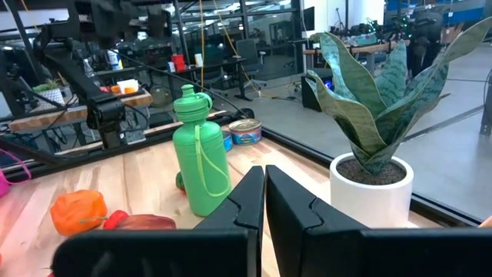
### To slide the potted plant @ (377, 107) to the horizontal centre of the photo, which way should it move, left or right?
Left.

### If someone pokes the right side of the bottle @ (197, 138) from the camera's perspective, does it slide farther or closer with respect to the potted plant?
Farther.

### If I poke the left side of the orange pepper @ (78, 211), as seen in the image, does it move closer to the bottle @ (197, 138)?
Yes.

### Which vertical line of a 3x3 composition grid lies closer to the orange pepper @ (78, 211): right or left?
Left.

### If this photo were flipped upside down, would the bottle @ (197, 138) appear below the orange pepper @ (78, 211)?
Yes.

